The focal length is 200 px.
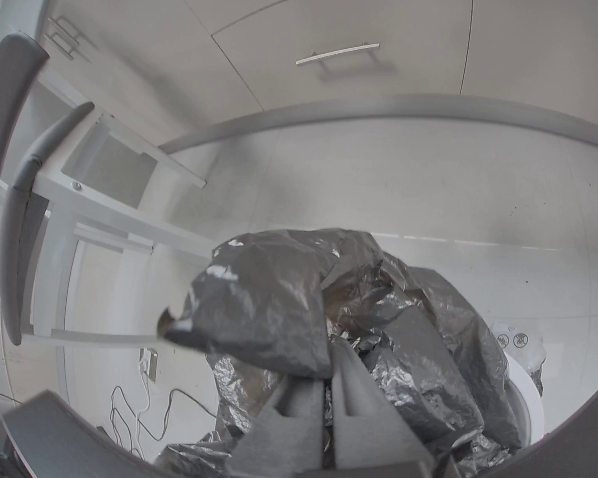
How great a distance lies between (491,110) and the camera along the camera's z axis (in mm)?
290

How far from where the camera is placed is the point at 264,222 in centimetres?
50.1

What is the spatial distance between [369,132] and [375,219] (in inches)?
9.47

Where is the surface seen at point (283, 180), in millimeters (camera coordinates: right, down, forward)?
(-41, -149, 514)

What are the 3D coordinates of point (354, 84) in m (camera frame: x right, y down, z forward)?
(0.104, -0.310, 0.331)

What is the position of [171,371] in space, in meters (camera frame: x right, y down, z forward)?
(-0.388, 0.390, 0.496)

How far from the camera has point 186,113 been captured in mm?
511

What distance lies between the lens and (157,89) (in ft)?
1.37

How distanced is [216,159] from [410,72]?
2.102 feet

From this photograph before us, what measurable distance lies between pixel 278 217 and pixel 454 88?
46.9 cm

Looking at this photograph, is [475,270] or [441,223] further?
[441,223]

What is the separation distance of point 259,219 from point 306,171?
0.17 meters

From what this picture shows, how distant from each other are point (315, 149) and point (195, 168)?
49.7 cm

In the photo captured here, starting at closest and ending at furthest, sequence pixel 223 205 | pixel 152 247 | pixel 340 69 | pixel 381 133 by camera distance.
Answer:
pixel 340 69
pixel 381 133
pixel 223 205
pixel 152 247

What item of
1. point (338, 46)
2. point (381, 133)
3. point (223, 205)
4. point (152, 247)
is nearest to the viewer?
point (338, 46)

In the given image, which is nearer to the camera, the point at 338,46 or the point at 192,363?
the point at 338,46

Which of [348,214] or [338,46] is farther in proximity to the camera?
[348,214]

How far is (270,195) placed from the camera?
518 millimetres

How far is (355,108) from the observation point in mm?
450

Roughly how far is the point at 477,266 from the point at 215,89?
68.8cm

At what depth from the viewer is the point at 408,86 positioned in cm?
29.5

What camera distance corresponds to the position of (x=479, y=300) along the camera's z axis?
10.34 inches

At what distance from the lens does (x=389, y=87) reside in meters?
0.32
